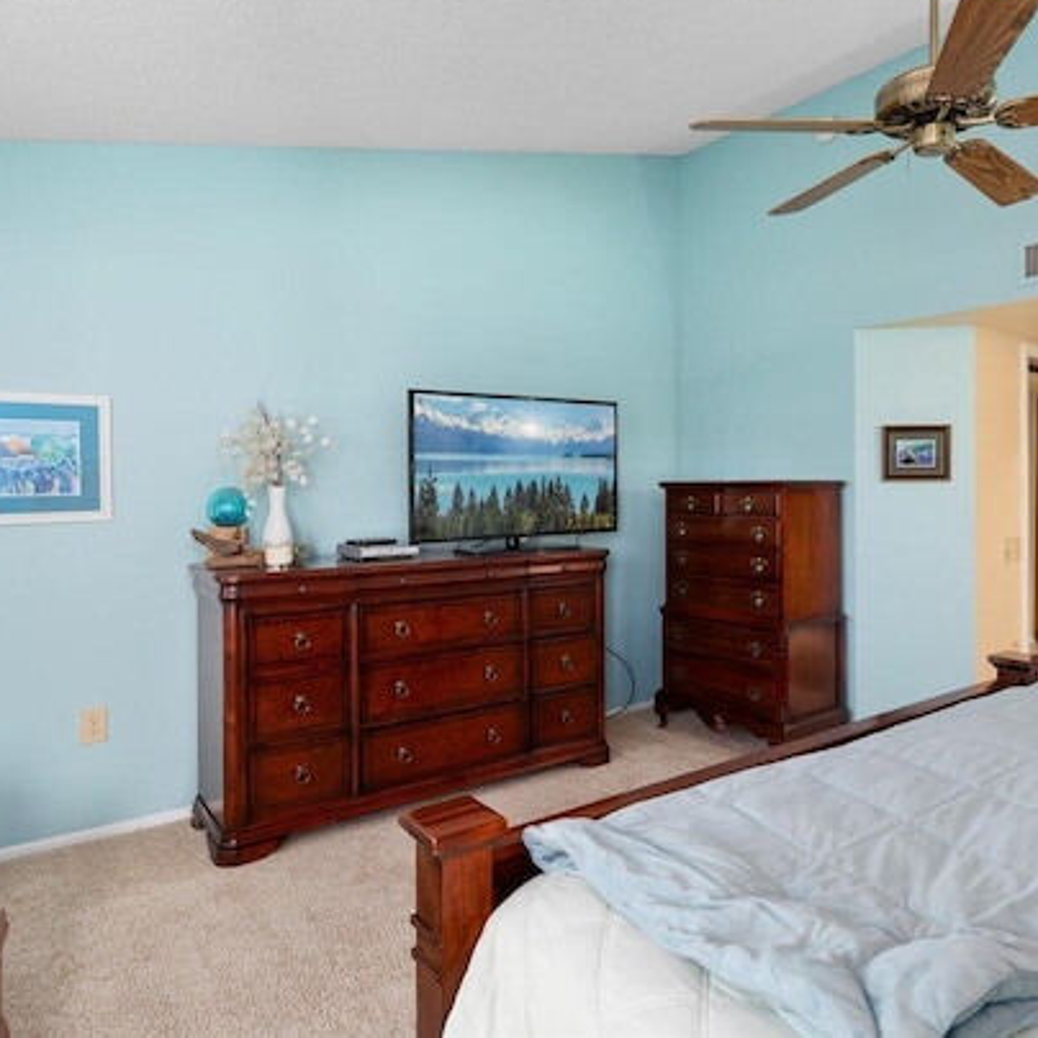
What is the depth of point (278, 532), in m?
3.115
